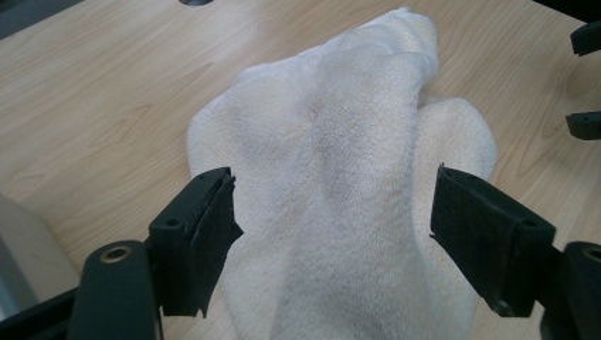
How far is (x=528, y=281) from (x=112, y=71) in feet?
1.14

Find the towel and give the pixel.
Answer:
[340,176]

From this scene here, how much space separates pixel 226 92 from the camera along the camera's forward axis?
22.6 cm

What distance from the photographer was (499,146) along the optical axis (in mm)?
254

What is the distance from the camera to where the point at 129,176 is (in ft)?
0.79

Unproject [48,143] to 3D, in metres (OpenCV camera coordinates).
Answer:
(-0.212, -0.022, 0.257)

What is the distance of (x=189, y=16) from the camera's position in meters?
0.33

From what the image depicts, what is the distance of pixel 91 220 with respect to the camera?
22.5 centimetres

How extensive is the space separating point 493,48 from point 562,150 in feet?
0.40

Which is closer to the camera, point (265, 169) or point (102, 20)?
point (265, 169)

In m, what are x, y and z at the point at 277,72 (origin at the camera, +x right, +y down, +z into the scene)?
(-0.017, -0.071, 0.225)

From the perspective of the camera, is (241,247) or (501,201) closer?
(501,201)

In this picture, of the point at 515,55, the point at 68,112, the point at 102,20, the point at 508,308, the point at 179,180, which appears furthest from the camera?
the point at 102,20

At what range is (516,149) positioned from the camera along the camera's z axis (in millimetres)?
253

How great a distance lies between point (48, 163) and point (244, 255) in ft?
0.62

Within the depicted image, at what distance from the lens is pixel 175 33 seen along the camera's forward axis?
1.054ft

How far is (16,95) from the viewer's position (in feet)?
0.92

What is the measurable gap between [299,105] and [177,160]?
115mm
